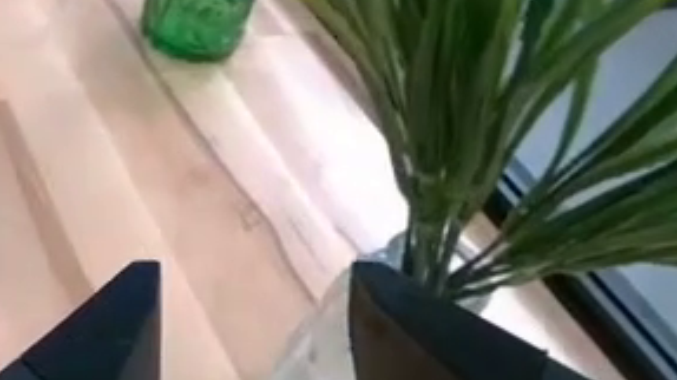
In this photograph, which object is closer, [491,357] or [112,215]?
[491,357]

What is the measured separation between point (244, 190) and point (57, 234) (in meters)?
0.103

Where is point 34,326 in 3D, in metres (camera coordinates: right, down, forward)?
(-0.129, 0.059, 0.310)

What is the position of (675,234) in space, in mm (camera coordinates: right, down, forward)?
(72, 10, 181)

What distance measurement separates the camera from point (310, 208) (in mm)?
414

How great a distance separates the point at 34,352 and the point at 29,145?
0.333 m

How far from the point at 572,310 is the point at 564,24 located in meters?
0.296

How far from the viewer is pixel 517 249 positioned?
218 millimetres

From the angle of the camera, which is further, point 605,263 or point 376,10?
point 605,263

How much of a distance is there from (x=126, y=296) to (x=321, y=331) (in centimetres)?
19.9

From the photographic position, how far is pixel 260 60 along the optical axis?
488 mm

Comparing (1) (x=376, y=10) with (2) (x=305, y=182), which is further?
(2) (x=305, y=182)

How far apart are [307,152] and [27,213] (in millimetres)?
165

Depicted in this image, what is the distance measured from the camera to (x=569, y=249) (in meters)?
0.201

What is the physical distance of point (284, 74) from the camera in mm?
485

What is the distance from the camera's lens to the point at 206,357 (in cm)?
33.2

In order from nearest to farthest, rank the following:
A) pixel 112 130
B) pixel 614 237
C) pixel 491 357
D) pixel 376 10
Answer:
pixel 491 357 → pixel 376 10 → pixel 614 237 → pixel 112 130

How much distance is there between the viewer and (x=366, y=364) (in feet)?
0.334

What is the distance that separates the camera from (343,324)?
0.266 meters

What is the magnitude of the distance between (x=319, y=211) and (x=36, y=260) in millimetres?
152

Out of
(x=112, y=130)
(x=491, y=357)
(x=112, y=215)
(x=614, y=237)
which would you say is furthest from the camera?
(x=112, y=130)

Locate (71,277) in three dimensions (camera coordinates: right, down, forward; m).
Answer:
(-0.120, 0.040, 0.333)

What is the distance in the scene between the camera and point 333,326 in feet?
0.895
